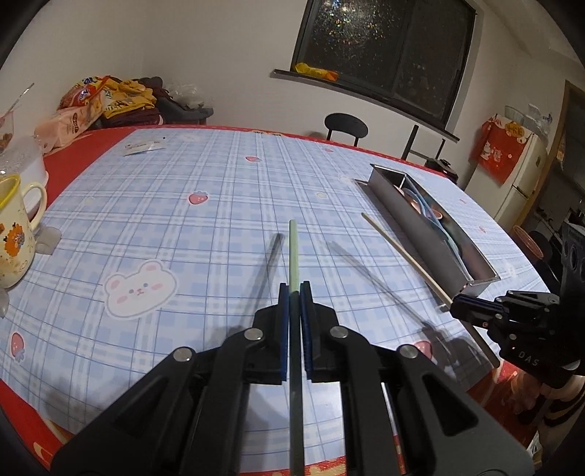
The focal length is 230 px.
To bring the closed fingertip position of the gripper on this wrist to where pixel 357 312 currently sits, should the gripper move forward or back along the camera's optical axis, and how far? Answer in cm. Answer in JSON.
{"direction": "forward", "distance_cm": 4.8}

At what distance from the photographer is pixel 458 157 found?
1540 mm

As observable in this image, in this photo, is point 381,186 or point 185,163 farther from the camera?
point 381,186

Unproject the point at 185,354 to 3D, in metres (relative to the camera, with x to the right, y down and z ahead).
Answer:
(-0.036, 0.040, 0.062)

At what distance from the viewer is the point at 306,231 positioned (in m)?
0.251

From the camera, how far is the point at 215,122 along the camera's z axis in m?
1.111

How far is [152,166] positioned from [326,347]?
14.07 inches

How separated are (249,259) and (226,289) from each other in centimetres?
4.0

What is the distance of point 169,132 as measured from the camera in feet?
1.423

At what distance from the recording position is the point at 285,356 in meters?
0.072

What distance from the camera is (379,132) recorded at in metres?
1.329

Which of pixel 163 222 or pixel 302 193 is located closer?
pixel 163 222

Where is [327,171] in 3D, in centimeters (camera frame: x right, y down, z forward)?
(6.5, -11.9, 40.9)

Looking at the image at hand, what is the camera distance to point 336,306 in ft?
0.589

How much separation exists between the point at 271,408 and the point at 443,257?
0.766ft

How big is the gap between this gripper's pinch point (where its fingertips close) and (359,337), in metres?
0.060

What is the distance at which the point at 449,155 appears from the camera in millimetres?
1516

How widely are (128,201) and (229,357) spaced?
0.830 feet

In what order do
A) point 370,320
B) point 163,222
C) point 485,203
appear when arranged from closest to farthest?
point 370,320
point 163,222
point 485,203

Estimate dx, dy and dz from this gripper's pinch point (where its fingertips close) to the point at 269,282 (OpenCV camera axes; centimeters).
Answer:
(-1.9, 0.5, 5.5)

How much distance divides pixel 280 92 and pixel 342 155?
84.7 cm

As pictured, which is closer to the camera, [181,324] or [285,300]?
[285,300]

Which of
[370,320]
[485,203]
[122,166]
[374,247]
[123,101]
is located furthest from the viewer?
[485,203]

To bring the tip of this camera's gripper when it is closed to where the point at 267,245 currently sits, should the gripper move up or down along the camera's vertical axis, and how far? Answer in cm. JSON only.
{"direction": "up", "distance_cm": 2.5}

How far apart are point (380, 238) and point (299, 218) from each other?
0.351 ft

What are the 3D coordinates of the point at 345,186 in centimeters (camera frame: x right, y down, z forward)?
(9.1, -8.4, 37.5)

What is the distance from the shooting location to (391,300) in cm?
19.6
